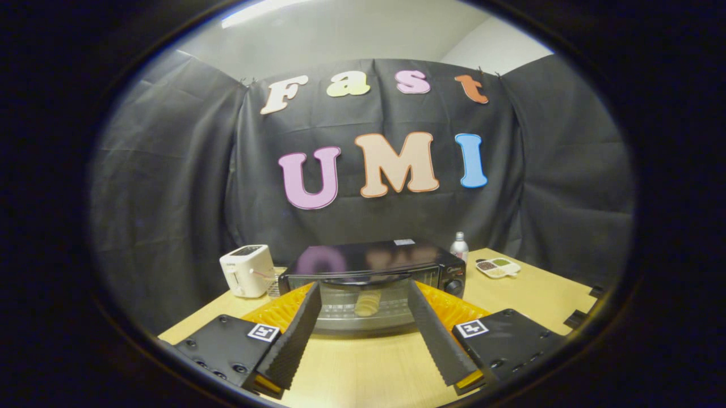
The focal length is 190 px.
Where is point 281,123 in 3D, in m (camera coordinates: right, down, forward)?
(-0.429, -0.487, 0.825)

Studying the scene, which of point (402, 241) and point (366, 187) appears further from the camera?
point (366, 187)

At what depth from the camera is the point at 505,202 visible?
77.9 centimetres

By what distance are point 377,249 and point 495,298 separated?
39.0 centimetres

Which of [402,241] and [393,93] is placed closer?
[402,241]

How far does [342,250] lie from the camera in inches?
16.84

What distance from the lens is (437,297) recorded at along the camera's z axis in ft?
0.338

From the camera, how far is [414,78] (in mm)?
786

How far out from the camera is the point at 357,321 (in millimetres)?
304

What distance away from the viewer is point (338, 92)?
31.86 inches

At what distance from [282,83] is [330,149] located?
2.251 feet

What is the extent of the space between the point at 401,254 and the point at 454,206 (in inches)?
21.99

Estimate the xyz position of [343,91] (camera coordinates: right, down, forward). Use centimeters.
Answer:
(-10.8, -68.5, 80.7)

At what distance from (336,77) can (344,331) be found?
49.44 inches

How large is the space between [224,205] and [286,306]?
3.344ft

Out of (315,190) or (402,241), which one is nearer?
(402,241)

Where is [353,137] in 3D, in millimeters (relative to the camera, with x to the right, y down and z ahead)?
(-44, -343, 793)

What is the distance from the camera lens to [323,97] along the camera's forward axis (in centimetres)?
81.1

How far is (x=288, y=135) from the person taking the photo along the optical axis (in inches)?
32.26

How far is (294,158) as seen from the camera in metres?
0.811

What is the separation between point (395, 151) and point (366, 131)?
0.555ft
